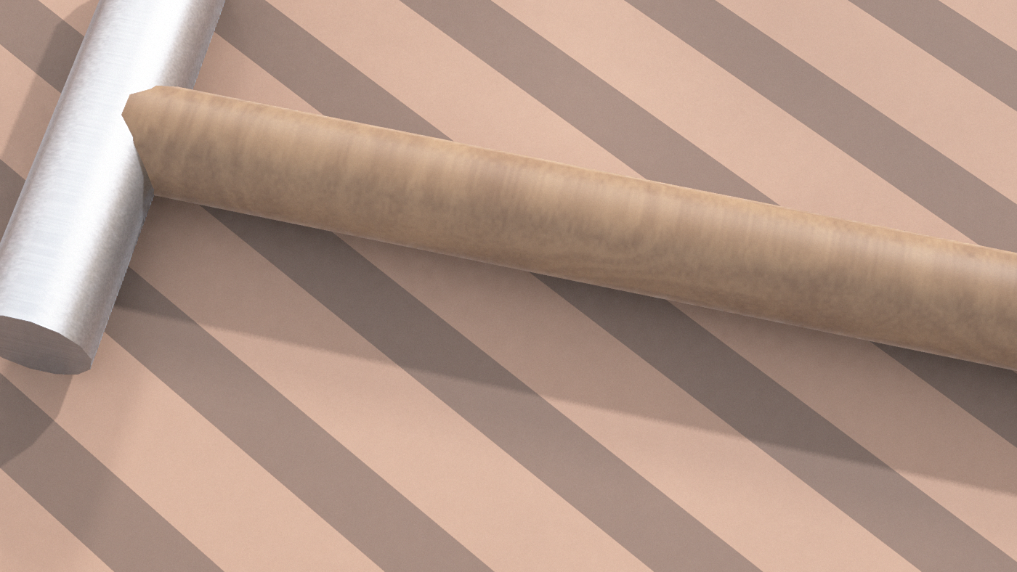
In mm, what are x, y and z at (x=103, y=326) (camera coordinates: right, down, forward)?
(-86, 9, 366)

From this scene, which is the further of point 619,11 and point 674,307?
point 619,11

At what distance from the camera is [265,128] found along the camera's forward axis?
375 millimetres

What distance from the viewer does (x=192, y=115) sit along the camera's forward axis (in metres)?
0.376

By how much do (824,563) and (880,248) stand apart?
0.220 feet

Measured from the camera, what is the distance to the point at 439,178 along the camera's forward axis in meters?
0.370

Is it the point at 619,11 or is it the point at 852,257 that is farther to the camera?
the point at 619,11

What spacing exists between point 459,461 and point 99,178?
9.8 cm

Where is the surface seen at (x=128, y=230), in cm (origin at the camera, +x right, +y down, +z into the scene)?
(-8.2, -1.2, 37.3)

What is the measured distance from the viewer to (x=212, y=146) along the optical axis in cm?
37.4

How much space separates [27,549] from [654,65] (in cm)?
18.2

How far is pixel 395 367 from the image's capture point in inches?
14.86

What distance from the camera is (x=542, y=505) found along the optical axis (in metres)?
0.363

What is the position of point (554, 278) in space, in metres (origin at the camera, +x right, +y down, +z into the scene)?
(0.010, -0.002, 0.388)

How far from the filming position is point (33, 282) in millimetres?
356

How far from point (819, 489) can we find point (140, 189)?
6.30 inches

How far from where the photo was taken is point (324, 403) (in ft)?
1.225

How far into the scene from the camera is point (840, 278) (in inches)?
14.28

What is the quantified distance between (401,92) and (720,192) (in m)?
0.079
